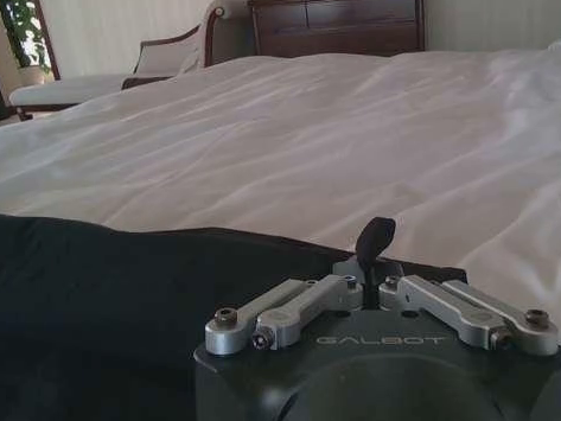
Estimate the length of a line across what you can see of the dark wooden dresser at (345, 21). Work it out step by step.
Actual size ≈ 113.3 cm
Edge pixels: (254, 26), (423, 18)
Size in the image = √((423 − 254)² + (26 − 18)²) = 169 px
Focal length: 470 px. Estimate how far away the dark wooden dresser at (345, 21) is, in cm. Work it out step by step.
Depth = focal length × actual size ÷ size in the image = 470 × 113.3 ÷ 169 = 315.1 cm
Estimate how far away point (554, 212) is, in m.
0.376
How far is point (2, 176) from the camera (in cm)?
57.6
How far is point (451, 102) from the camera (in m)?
0.747
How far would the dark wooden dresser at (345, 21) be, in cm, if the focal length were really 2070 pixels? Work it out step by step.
Depth = focal length × actual size ÷ size in the image = 2070 × 113.3 ÷ 169 = 1387.8 cm
